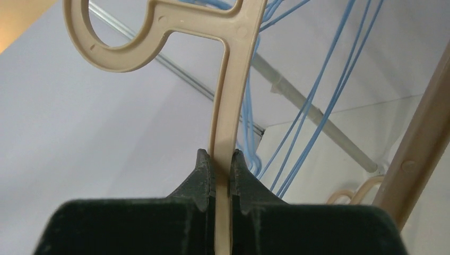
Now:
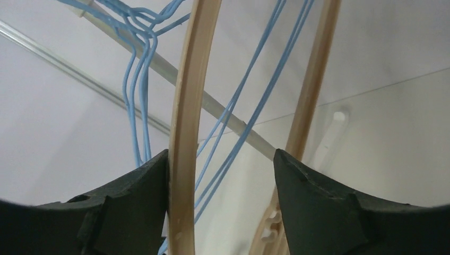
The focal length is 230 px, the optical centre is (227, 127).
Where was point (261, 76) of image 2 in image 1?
[338, 65]
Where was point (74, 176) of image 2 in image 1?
[160, 146]
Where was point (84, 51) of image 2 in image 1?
[174, 40]
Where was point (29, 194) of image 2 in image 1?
[129, 156]
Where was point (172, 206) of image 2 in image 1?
moved
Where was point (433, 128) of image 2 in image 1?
out of view
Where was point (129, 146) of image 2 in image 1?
[203, 125]
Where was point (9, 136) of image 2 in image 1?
[118, 109]
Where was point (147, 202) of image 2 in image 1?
on the gripper
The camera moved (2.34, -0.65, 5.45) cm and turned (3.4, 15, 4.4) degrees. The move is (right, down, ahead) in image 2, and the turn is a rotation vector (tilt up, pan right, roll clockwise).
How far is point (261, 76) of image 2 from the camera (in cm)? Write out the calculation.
Same point in image 1: (338, 65)
Lens distortion: small
Corrected for the turn = (338, 65) rotated by (-3.4, -15, -4.4) degrees = (266, 79)
Disparity in x = 266 − 261 = 5 px, too small to triangulate
Depth by eye ≈ 58.7 cm
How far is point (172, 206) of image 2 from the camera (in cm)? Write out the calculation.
Same point in image 1: it moved, so can't triangulate
Depth by eye ≈ 11.4 cm
